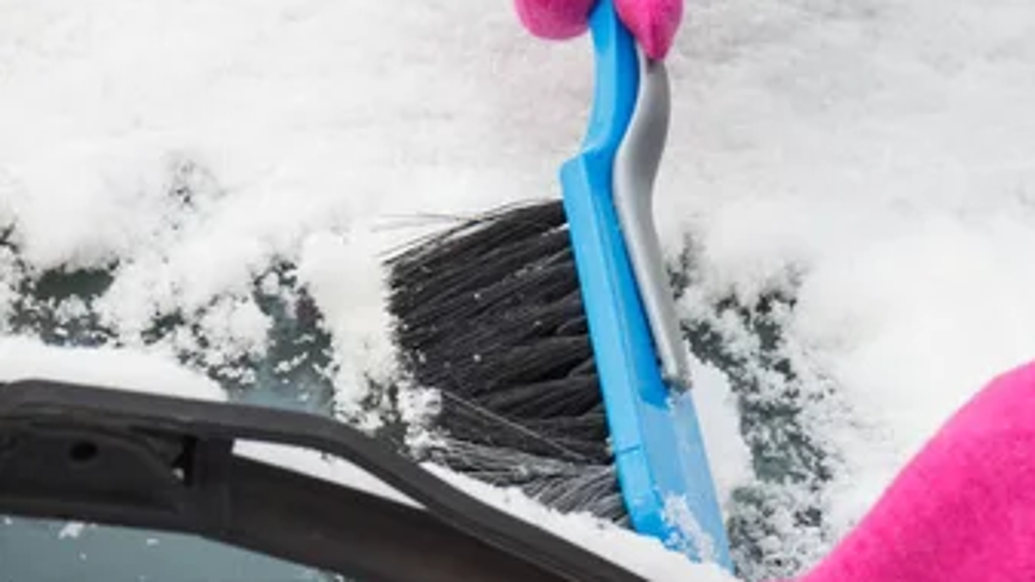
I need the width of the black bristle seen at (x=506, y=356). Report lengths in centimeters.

6.3

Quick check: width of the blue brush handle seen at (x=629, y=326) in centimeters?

2.7

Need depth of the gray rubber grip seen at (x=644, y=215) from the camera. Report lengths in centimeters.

108.1

